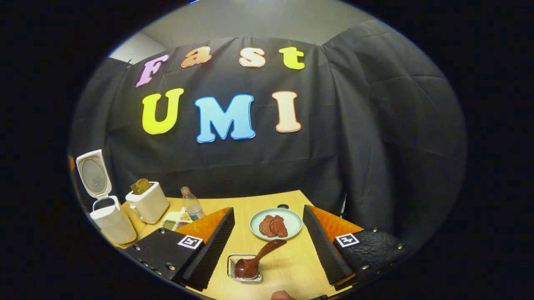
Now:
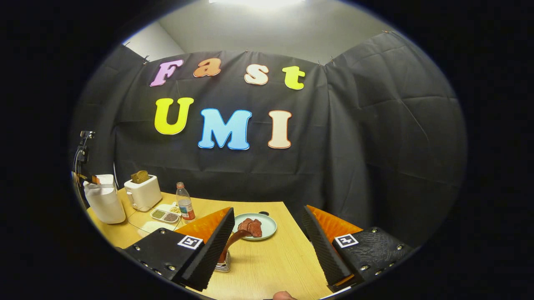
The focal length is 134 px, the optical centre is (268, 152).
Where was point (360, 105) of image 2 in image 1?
[368, 81]
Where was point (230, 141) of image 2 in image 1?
[232, 131]
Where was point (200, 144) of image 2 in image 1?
[199, 138]
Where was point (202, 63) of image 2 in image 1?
[189, 53]
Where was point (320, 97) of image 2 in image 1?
[323, 75]
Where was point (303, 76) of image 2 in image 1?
[302, 56]
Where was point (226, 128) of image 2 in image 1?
[227, 116]
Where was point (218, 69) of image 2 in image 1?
[209, 55]
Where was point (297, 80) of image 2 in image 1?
[297, 60]
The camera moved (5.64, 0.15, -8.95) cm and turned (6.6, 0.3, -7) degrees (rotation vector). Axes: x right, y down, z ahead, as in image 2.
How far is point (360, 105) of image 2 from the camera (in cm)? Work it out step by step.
Match in image 1: (368, 81)
Lens distortion: too large to triangulate
Depth by eye: about 65.9 cm
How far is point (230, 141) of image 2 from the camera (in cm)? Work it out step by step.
Match in image 1: (232, 131)
Lens distortion: small
Corrected for the turn = (232, 131) rotated by (-6.6, -0.3, 7) degrees = (234, 142)
Shift in x = 234 - 230 = 4 px, too small to triangulate
Depth by eye: about 85.5 cm
